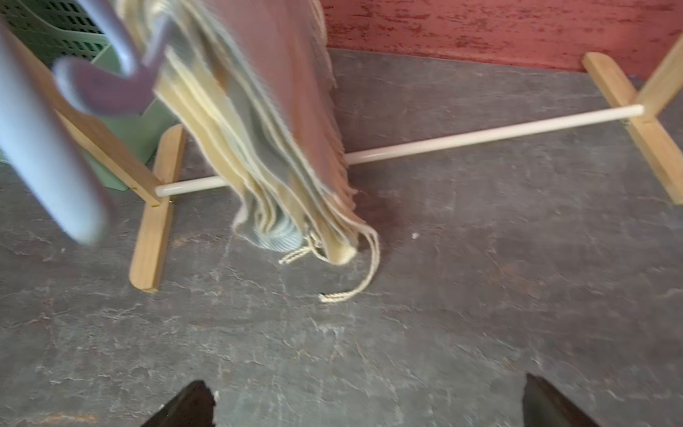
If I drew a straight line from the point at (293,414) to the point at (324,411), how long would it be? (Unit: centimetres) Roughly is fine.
3 cm
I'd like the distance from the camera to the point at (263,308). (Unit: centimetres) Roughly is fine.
34 cm
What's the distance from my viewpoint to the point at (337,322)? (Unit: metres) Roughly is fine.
0.32 m
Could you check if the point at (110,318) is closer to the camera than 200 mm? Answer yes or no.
no
